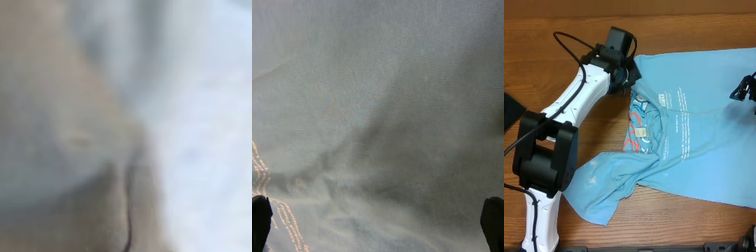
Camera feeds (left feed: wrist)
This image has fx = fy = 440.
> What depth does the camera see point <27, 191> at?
5.4 inches
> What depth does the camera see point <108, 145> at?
6.1 inches
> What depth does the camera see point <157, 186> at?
6.7 inches
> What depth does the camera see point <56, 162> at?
5.6 inches
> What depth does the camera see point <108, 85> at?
6.2 inches
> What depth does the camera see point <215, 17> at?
6.9 inches
